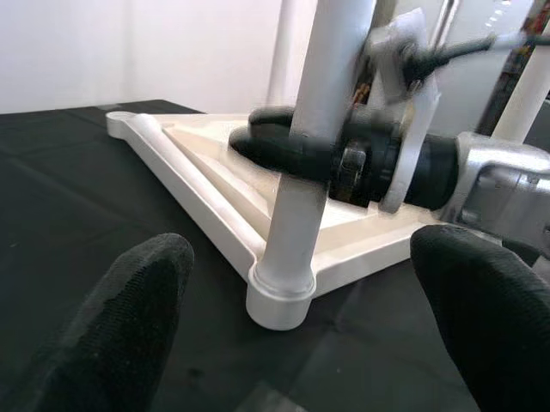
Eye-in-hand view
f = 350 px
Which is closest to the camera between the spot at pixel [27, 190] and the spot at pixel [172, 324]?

The spot at pixel [172, 324].

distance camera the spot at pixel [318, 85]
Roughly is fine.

20 centimeters.

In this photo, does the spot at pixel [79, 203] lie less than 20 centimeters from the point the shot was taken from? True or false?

False.

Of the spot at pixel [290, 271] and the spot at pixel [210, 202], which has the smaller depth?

The spot at pixel [290, 271].

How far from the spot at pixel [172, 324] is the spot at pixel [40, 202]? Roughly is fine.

40 centimeters.

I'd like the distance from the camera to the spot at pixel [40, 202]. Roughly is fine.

40 centimeters.

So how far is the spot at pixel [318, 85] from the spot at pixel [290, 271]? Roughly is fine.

13 centimeters.

